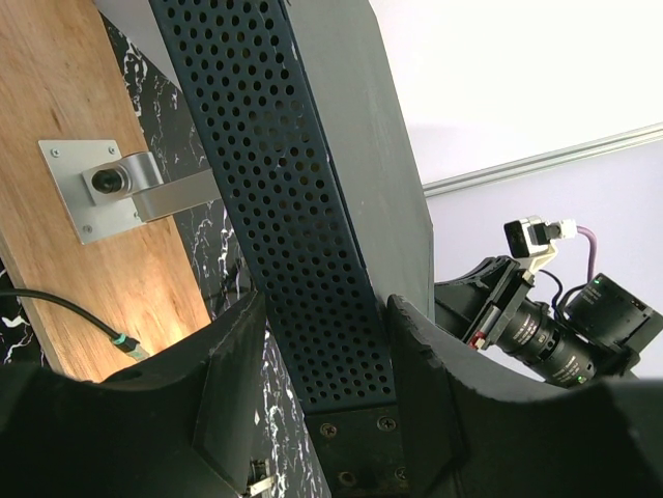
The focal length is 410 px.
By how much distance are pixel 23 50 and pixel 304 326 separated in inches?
16.34

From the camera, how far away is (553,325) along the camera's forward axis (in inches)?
16.03

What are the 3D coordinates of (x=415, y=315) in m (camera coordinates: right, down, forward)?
(0.024, 0.019, 0.119)

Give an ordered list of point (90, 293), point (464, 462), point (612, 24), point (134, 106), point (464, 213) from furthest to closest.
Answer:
point (464, 213) → point (612, 24) → point (134, 106) → point (90, 293) → point (464, 462)

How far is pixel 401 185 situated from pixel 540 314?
0.22 m

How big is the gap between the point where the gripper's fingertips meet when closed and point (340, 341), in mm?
14

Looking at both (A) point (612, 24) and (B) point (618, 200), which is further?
(B) point (618, 200)

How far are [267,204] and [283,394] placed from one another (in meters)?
0.67

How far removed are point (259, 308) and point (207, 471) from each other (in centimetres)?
5.7

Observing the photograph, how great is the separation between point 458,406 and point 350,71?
7.03 inches

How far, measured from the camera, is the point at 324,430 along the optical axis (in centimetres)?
16.0

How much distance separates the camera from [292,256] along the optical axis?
5.56 inches

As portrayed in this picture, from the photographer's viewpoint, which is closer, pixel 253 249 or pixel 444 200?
pixel 253 249

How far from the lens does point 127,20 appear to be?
519 mm

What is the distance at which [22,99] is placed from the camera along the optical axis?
1.176ft

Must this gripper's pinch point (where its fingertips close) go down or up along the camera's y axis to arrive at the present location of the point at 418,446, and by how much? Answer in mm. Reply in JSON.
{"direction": "down", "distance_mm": 26}

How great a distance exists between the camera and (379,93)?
301 millimetres

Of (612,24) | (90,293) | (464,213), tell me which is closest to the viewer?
(90,293)

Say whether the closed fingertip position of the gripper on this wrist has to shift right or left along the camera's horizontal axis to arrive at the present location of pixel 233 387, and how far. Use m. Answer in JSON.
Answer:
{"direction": "left", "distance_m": 0.020}

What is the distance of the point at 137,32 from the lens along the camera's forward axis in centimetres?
53.9

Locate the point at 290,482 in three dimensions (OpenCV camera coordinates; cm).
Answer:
(-7.3, 39.6, 69.1)

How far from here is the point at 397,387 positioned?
12.4cm

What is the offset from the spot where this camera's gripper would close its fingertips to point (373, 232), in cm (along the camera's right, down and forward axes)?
(1.8, -2.7, 1.3)

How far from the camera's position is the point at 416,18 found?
0.57 m

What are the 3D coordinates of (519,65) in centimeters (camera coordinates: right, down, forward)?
(32.4, -32.4, 69.5)

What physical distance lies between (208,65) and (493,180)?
3.294 feet

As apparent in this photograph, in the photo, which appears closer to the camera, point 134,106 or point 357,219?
point 357,219
